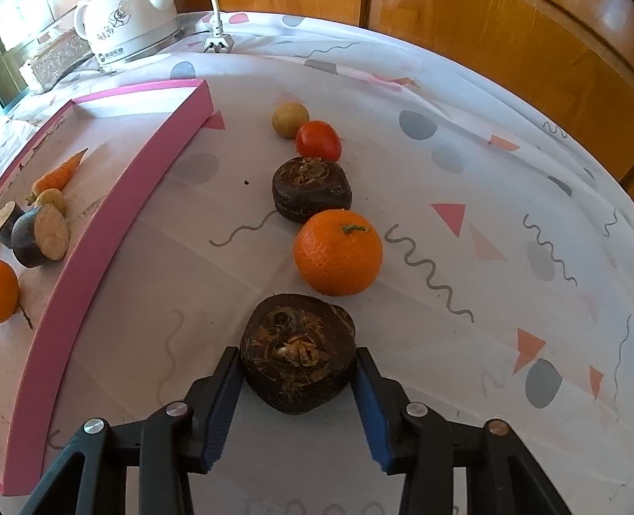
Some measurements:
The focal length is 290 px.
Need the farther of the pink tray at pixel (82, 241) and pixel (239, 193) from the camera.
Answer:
Pixel (239, 193)
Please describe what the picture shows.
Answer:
A black two-fingered gripper is positioned around a dark brown, rounded object at the end of a row of produce on a patterned white cloth, with a pink-edged tray holding more produce on the left and a white kettle behind it.
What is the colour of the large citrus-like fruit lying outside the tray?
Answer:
Bright orange
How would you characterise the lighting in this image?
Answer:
The scene is clearly lit, with brighter light visible at the upper left.
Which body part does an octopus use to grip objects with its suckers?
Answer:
An octopus grips objects with the suckers on its arms.
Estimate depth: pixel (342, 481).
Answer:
Approximately 0.094 m
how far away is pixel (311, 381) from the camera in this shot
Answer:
Approximately 0.095 m
